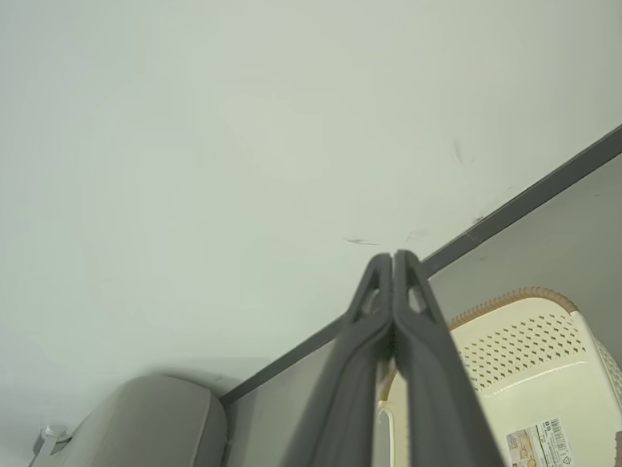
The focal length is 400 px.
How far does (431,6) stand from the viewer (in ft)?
1.445

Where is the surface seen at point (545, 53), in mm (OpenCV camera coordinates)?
(289, -224, 451)

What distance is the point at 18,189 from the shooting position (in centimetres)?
73.3

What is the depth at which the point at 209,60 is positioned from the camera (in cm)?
53.0

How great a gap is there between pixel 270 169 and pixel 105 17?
27.2 cm

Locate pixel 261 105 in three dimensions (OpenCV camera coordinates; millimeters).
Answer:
(-65, -176, 563)

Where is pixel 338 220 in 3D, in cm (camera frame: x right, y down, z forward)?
(5.1, -2.2, 69.5)

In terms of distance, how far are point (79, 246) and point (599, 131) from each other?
3.027 feet

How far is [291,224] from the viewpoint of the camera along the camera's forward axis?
71.5cm

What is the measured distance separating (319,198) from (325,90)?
0.187m

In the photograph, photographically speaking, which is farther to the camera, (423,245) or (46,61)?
(423,245)

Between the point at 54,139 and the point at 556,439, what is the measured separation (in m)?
0.806

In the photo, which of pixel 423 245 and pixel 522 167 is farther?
pixel 423 245

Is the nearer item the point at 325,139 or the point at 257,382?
the point at 325,139

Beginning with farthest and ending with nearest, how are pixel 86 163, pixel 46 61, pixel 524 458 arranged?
pixel 86 163 → pixel 46 61 → pixel 524 458

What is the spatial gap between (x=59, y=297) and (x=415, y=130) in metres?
0.865

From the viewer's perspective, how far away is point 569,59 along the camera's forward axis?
17.77 inches

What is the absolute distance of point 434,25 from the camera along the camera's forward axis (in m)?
0.453

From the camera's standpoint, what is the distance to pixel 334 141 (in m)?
0.586

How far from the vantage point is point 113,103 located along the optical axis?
1.950ft

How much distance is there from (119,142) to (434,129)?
46.8 centimetres

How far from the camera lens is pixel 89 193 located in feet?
2.371

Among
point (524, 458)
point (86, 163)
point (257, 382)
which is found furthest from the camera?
point (257, 382)
